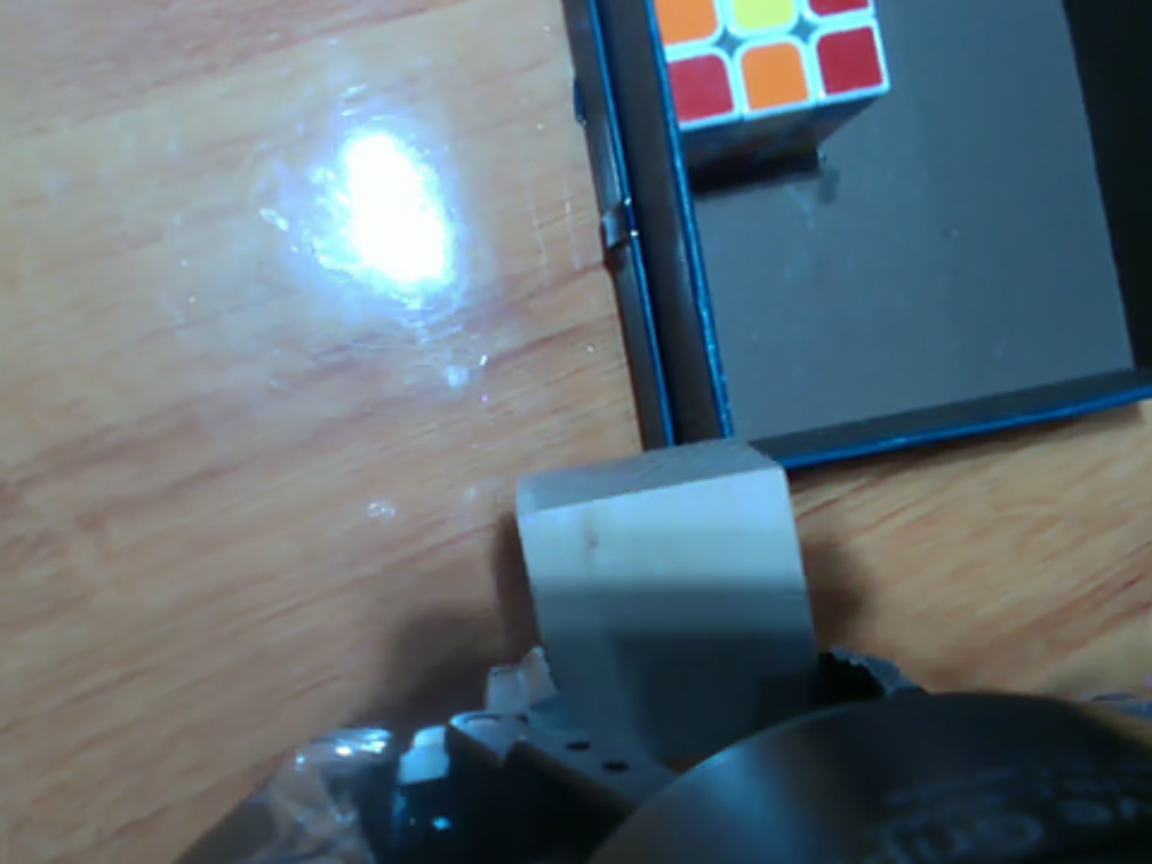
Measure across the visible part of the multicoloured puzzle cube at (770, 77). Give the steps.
True size: about 5.2 cm
Opposite edges: (671, 82), (887, 73)
Apparent size = sqrt((887 - 671)^2 + (82 - 73)^2) = 216 px
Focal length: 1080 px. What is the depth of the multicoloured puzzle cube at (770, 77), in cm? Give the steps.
Depth = focal length * true size / apparent size = 1080 * 5.2 / 216 = 26.0 cm
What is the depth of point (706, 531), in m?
0.18
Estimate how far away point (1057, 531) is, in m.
0.33
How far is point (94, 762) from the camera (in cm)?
30.8
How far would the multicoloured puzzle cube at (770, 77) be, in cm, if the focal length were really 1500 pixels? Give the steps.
Depth = focal length * true size / apparent size = 1500 * 5.2 / 216 = 36.1 cm
